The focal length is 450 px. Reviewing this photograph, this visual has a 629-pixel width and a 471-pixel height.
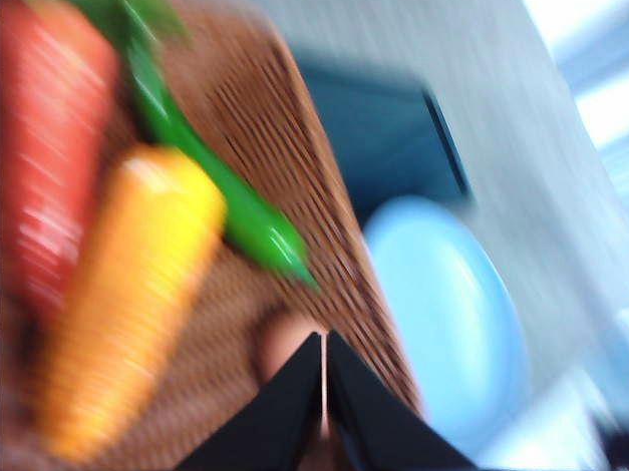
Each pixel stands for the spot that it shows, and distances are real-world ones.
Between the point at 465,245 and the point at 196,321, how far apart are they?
0.301m

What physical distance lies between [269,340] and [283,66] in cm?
16.8

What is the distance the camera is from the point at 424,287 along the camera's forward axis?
393 millimetres

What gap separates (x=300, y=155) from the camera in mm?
282

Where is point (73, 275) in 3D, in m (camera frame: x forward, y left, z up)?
(0.196, 0.101, -0.017)

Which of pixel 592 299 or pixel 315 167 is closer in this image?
pixel 315 167

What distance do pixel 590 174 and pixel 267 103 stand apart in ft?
2.405

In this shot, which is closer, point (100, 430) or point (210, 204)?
point (100, 430)

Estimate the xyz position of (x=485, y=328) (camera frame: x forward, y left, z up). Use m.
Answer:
(0.422, -0.159, -0.087)

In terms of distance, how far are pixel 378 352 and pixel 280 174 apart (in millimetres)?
123

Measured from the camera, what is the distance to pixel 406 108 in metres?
0.475

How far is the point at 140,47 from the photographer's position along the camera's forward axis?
0.237 meters

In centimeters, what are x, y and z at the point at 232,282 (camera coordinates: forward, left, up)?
(26.9, 4.8, -2.7)

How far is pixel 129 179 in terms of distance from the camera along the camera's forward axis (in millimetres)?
212

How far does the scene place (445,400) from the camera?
0.363m

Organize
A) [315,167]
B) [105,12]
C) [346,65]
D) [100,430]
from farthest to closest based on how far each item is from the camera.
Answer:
[346,65], [315,167], [105,12], [100,430]

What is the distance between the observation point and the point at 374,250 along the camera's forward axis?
369 mm

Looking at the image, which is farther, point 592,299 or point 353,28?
point 592,299

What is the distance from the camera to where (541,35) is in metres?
0.929

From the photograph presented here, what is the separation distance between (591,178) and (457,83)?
0.386 m

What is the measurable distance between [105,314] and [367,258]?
5.66 inches

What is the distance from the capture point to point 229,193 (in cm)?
25.3

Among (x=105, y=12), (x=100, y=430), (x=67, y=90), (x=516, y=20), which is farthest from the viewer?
(x=516, y=20)
